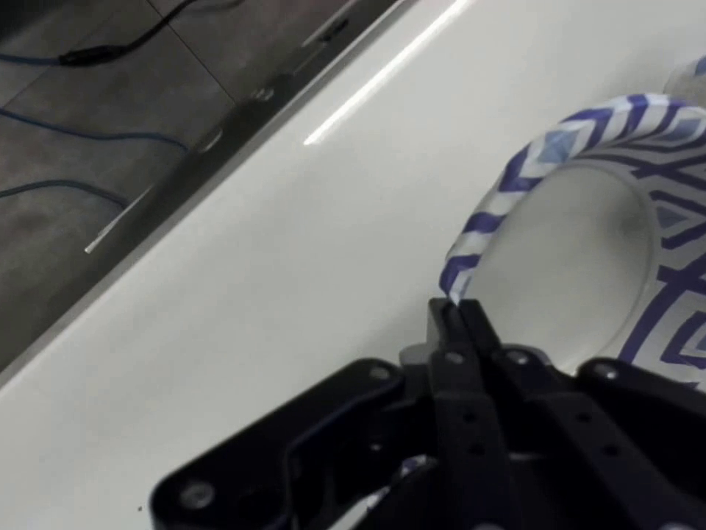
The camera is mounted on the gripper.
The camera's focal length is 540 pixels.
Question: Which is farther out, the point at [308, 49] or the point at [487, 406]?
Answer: The point at [308, 49].

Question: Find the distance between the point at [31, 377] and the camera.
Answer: 22.9 cm.

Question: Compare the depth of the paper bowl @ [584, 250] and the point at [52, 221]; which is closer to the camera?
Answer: The paper bowl @ [584, 250].

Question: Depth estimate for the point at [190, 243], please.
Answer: 24.0 cm.

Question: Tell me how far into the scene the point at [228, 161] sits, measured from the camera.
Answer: 28.5 cm.

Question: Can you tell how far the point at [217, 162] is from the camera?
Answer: 29.4 cm.

